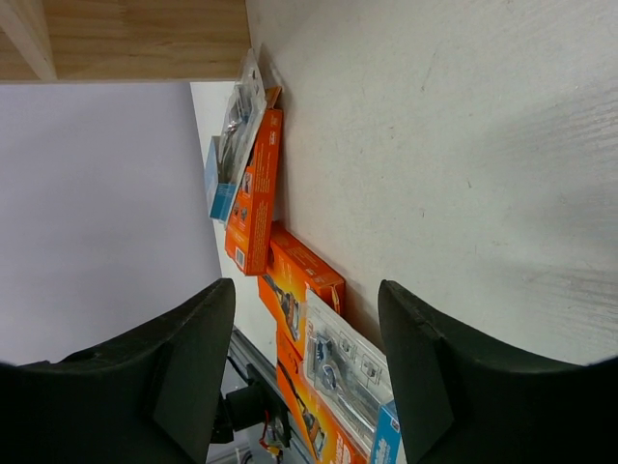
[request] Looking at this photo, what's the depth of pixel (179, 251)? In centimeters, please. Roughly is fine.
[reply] 86
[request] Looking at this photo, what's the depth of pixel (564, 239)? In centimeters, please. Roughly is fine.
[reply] 15
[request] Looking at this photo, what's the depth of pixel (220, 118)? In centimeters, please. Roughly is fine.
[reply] 63
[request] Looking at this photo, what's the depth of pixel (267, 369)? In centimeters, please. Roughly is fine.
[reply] 62
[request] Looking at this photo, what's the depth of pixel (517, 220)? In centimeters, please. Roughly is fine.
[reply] 16
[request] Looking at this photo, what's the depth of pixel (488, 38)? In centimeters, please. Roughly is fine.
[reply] 16
